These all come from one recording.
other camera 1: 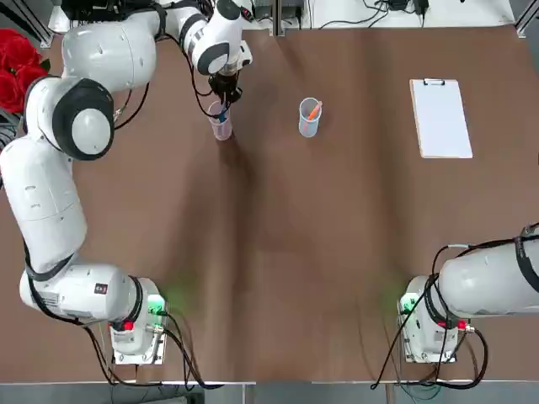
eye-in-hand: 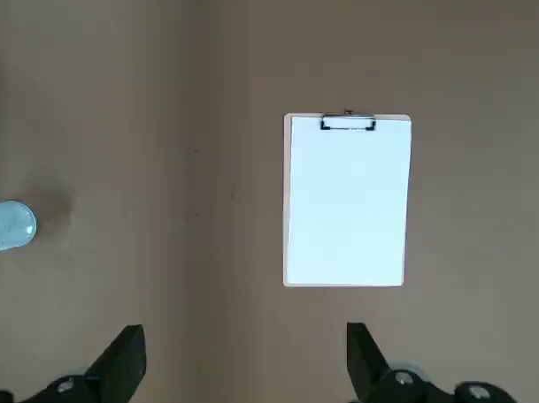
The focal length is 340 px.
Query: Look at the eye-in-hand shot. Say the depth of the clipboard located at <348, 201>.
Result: 0.61m
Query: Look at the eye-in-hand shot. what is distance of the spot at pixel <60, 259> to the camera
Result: 0.61m
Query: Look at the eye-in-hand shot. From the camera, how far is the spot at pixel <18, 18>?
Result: 0.57m
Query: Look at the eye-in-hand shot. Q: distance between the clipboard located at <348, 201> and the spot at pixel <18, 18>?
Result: 0.64m
